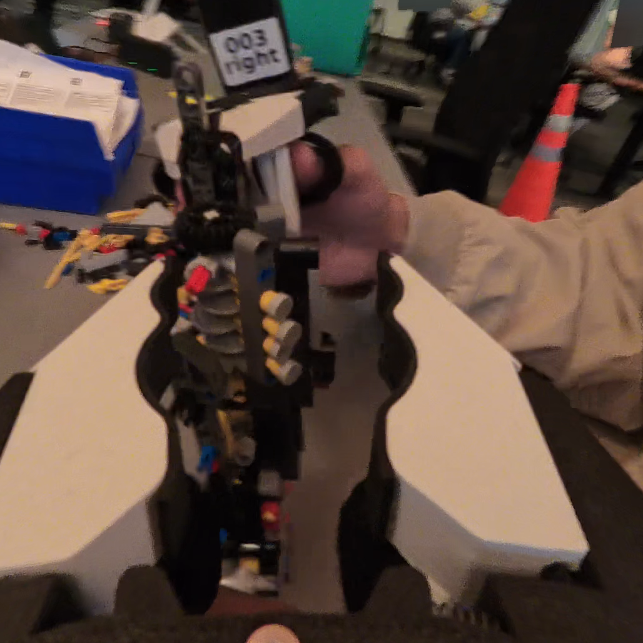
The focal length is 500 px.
Less than 50in from the camera: is that where the orange cone at 541,163 is? Answer yes or no. Answer: no
how far between the part-built brick assembly at 229,332 and the beige sleeve at 593,293
(Unit: inches) Number only. Answer: 14.6
Where along the depth axis is the part-built brick assembly at 229,332, counting from the camera? (Unit: inches) Number only. Answer: 5.7
Can you tell me whether the beige sleeve at 593,293 or the spot at pixel 170,495 is closer to the camera? Answer: spot at pixel 170,495
Pick the nearer of the spot at pixel 234,315 and the spot at pixel 600,494. Answer: spot at pixel 600,494
Quick one: depth of the spot at pixel 405,373? (Unit: inches) Number only. Answer: 4.0
